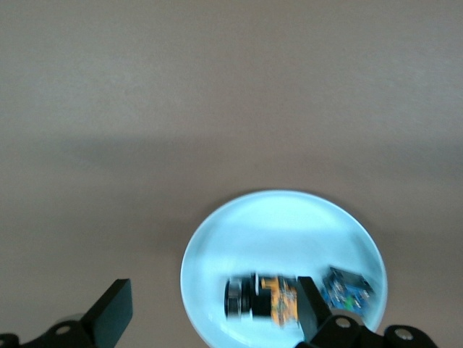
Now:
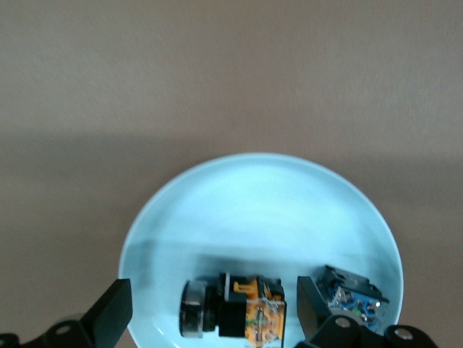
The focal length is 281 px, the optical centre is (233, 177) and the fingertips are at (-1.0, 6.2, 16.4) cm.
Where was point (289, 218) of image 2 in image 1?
[300, 232]
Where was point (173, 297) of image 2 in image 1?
[218, 290]
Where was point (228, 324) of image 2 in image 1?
[259, 309]
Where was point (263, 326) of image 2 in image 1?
[284, 309]
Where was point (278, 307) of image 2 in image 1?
[293, 296]
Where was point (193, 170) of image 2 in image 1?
[230, 203]
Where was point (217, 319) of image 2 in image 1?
[250, 304]
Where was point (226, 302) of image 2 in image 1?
[256, 296]
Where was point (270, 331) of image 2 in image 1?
[289, 313]
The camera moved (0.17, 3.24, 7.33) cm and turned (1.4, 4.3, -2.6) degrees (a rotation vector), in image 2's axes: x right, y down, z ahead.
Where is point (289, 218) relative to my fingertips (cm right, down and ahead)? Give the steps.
Same point in image 1: (300, 232)
Lens distortion: small
Without the rotation = (300, 232) rotated by (-1.4, -4.3, 2.6) degrees = (276, 241)
Shift in y = 241 − 218 = 23 px
Pixels from centre = 241 − 177 = 64 px
Depth = (focal length × move down − pixels from centre × move ahead) / shift = (281 × 3.24 − 64 × 7.33) / 23 = (910.44 − 469.12) / 23 = 441.32 / 23 = 19.2 cm
Right of the camera = (x − centre x) × depth / focal length = (289 − 233) × 19.2 / 281 = 3.8 cm
Down from the camera = (y − centre y) × depth / focal length = (218 − 177) × 19.2 / 281 = 2.8 cm
Offset = (right, down, depth) − fingertips = (3.8, 2.8, 19.2) − (-1.0, 6.2, 16.4) = (4.8, -3.4, 2.8) cm
Between the fingers? no
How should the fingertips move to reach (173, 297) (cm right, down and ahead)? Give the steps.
Same point in image 1: (218, 290)
Lens distortion: small
Without the rotation = (218, 290) rotated by (-1.4, -4.3, 2.6) degrees = (191, 298)
Shift in x = 191 − 173 = 18 px
Pixels from centre = 191 − 233 = -42 px
Depth = (focal length × move right − pixels from centre × move ahead) / shift = (281 × 0.17 − (-42) × 7.33) / 18 = (47.77 − (-307.86)) / 18 = 355.63 / 18 = 19.8 cm
Right of the camera = (x − centre x) × depth / focal length = (173 − 233) × 19.8 / 281 = -4.2 cm
Down from the camera = (y − centre y) × depth / focal length = (297 − 177) × 19.8 / 281 = 8.5 cm
Offset = (right, down, depth) − fingertips = (-4.2, 8.5, 19.8) − (-1.0, 6.2, 16.4) = (-3.2, 2.3, 3.4) cm
Between the fingers? no
